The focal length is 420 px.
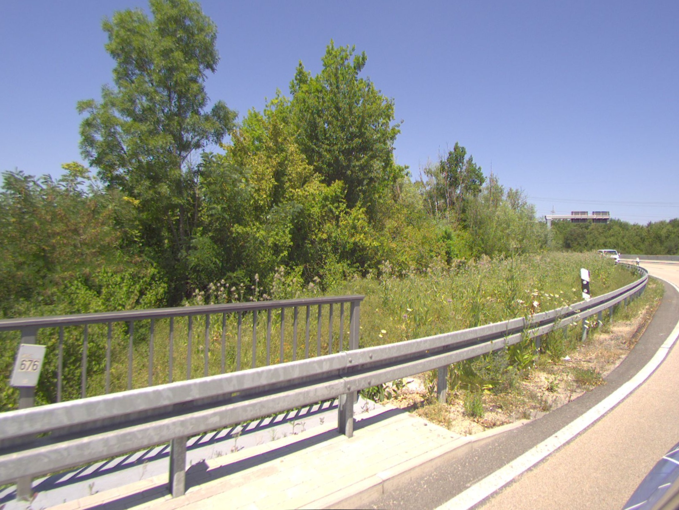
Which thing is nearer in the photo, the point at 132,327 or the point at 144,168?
the point at 132,327

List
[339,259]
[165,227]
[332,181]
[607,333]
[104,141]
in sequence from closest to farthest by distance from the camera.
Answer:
[607,333], [104,141], [165,227], [339,259], [332,181]

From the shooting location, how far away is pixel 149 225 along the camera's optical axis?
40.3ft

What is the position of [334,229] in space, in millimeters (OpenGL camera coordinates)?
(-170, 888, -15136)

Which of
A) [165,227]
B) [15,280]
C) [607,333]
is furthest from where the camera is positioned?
[165,227]

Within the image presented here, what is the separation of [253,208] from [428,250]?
384 inches

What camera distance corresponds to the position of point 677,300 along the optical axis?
1453 centimetres

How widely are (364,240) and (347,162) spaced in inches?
134

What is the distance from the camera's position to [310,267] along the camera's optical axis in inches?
582

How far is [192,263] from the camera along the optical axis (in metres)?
10.2

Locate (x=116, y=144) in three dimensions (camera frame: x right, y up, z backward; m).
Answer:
(-4.97, 2.37, -9.34)

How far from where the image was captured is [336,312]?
9828mm

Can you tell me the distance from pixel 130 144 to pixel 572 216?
79878 mm

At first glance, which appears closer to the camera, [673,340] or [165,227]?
[673,340]

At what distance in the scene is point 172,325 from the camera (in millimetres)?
9394

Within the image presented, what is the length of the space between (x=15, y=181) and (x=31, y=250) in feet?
5.77

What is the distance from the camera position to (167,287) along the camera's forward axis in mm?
10834

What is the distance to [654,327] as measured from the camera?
933cm

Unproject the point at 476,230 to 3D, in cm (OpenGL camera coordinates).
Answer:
(974, 170, -2981)

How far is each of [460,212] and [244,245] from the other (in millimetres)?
36703

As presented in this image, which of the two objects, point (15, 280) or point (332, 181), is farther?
point (332, 181)

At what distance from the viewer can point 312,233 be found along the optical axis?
16.4 m

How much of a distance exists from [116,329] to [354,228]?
884cm
